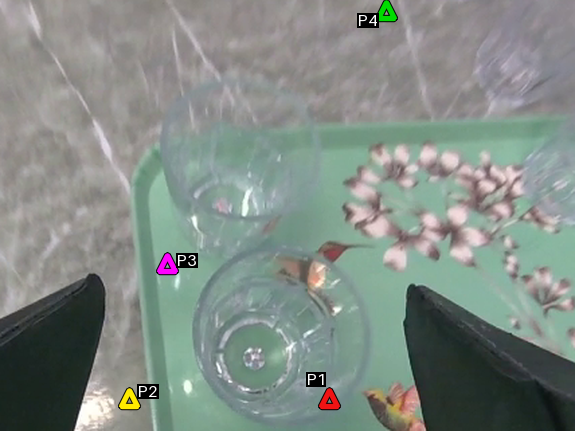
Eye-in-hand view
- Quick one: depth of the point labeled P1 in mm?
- The z-distance from the camera to the point labeled P1 is 319 mm.
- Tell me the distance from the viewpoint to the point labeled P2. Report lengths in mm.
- The point labeled P2 appears at a camera distance of 297 mm.
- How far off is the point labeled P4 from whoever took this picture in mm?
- In this image, the depth of the point labeled P4 is roughly 466 mm.
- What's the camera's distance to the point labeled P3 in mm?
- Along the camera's viewing axis, the point labeled P3 is 330 mm out.
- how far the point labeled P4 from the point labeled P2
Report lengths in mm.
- The distance from the point labeled P4 to the point labeled P2 is 375 mm.
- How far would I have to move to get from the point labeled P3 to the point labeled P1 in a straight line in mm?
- The point labeled P3 and the point labeled P1 sit about 131 mm from each other.
